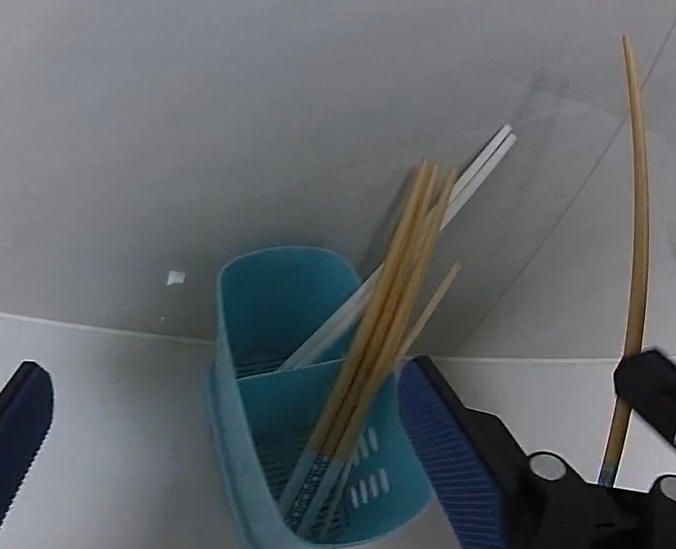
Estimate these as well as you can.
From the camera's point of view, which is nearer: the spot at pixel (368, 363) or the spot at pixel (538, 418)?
The spot at pixel (368, 363) is in front.

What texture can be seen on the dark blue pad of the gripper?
The pad has a row of thin parallel ridges.

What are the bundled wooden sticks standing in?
A light blue plastic holder

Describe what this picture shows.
A light blue, two-compartment plastic holder with wooden and white chopsticks stands against a plain grey surface, while a black gripper with dark blue pads is in view and another wooden chopstick is at the right.

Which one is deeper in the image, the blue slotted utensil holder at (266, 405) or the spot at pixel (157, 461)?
The spot at pixel (157, 461) sits farther back.

